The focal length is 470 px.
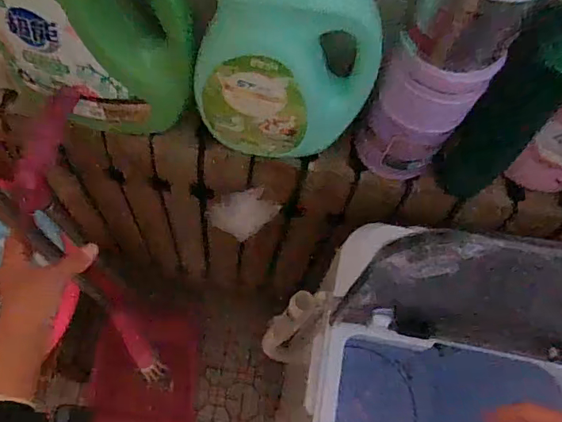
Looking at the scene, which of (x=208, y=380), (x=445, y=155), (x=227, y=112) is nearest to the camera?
(x=227, y=112)

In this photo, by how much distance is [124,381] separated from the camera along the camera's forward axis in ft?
3.516

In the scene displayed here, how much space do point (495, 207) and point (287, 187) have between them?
9.60 inches

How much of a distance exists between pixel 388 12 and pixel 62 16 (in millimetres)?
279

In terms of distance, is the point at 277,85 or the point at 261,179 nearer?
the point at 277,85

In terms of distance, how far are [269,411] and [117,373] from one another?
37.0 cm

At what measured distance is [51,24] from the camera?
15.75 inches

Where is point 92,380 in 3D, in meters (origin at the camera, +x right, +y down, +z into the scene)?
(-0.434, 0.389, 1.057)

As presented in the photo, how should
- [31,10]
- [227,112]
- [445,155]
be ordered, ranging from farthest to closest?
[445,155]
[227,112]
[31,10]

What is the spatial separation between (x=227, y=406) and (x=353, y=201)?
73.3cm

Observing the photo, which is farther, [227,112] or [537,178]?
[537,178]

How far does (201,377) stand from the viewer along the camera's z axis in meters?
1.105

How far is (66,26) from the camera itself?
40.4cm

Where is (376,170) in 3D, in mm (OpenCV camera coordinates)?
(107, -46, 542)

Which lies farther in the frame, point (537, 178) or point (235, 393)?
point (235, 393)

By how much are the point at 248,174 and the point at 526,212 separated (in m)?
0.328

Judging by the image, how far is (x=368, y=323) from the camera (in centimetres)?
55.7

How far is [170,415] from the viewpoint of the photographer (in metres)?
1.081

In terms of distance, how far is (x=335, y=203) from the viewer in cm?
60.1

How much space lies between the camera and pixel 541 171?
53.4 centimetres

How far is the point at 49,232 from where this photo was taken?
0.790 meters

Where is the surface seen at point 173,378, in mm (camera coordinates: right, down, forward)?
(-255, 396, 1098)

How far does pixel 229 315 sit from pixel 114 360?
0.286 m
